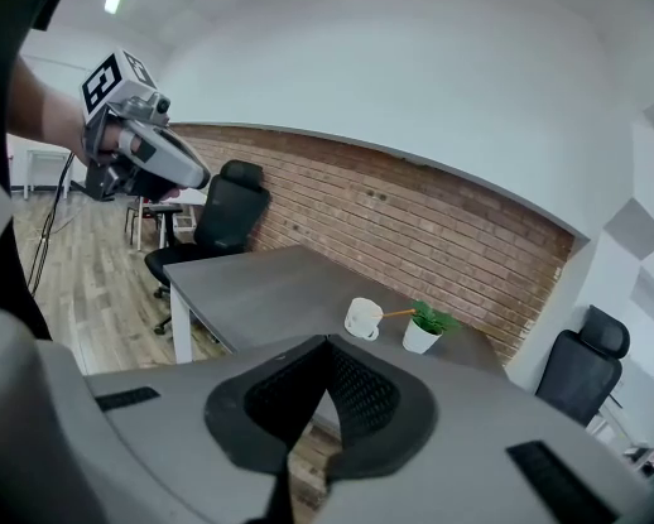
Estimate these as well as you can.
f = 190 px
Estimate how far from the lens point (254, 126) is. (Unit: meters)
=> 1.139 m
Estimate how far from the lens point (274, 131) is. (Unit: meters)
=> 1.172 m
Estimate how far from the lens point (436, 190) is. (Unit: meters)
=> 0.836 m
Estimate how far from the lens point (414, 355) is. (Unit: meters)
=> 0.550 m
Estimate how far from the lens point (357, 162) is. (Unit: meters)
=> 0.977 m
